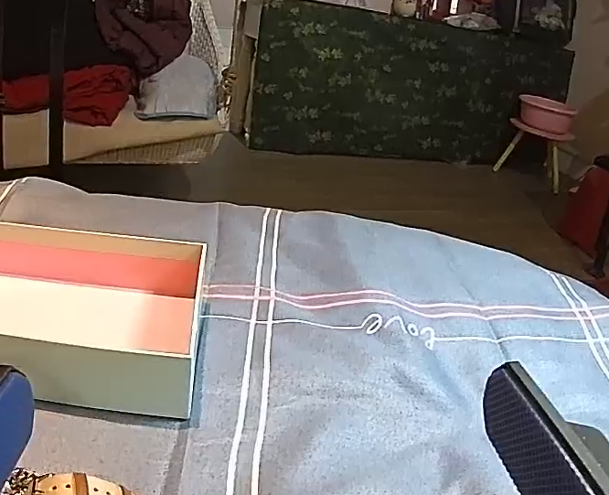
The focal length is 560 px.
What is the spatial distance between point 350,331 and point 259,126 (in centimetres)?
224.9

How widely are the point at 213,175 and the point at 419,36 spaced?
1.277 meters

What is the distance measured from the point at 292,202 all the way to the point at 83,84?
0.900 meters

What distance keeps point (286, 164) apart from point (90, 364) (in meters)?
2.271

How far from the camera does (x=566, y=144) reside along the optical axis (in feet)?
9.360

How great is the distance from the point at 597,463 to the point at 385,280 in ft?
1.450

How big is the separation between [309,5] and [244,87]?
510 mm

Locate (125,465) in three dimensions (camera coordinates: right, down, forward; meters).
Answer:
(-0.095, 0.121, 0.281)

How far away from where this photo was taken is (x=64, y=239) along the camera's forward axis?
1.379 ft

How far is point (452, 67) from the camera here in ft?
9.023

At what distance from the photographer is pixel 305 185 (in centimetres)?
230.5

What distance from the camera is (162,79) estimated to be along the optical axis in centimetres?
168.1

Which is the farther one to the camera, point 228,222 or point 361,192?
point 361,192

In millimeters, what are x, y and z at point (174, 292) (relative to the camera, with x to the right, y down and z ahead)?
(-105, 37, 448)

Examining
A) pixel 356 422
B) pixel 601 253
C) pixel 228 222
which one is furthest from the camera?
pixel 601 253

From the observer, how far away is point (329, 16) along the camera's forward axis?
2.468m

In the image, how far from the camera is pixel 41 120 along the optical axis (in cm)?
145.0

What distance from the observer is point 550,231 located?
7.157ft

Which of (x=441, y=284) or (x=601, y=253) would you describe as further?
(x=601, y=253)

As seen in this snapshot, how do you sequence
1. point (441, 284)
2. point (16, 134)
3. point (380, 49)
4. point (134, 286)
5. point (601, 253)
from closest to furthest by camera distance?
point (134, 286)
point (441, 284)
point (16, 134)
point (601, 253)
point (380, 49)

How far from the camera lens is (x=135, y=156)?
5.227 feet

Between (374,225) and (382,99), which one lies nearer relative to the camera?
(374,225)

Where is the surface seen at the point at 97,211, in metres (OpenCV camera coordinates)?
(-0.224, -0.037, 0.582)
